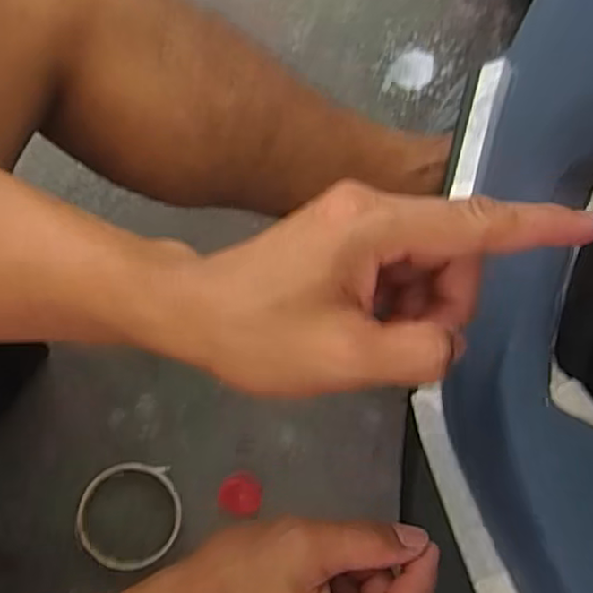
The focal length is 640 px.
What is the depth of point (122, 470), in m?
0.51
